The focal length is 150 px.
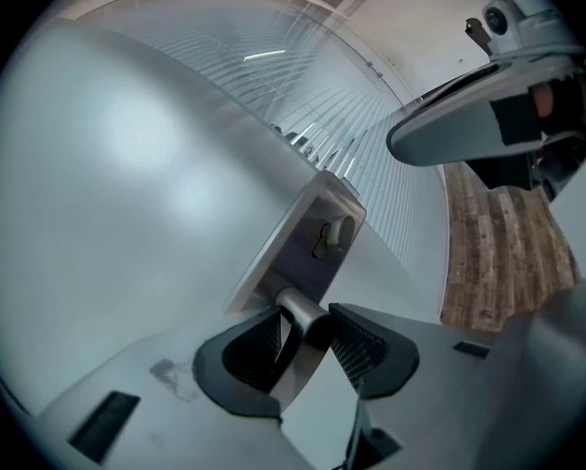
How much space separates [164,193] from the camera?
0.525 ft

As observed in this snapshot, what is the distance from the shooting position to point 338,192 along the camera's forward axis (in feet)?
0.390

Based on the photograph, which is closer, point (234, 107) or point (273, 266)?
point (273, 266)

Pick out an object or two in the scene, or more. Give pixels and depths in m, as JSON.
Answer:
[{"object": "lever", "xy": [301, 315], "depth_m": 0.089}]

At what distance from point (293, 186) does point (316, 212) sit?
0.137 meters

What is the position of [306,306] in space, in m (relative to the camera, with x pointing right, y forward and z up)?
(0.009, 0.094, -0.048)

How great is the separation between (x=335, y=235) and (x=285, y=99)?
1.087 ft

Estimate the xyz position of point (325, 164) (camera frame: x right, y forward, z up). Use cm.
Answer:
(6.7, 28.9, 14.7)

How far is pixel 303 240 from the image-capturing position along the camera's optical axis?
11.4 cm

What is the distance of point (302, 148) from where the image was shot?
266 millimetres

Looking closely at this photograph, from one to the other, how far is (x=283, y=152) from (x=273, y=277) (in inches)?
8.26

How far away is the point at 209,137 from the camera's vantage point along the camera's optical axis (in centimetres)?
18.5

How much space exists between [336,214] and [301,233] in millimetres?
34

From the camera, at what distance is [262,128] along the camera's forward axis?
0.219 meters

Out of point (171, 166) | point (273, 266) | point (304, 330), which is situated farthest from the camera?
point (171, 166)

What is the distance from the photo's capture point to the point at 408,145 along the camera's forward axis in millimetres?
63

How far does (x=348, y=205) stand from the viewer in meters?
0.121

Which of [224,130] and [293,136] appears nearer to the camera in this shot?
[224,130]
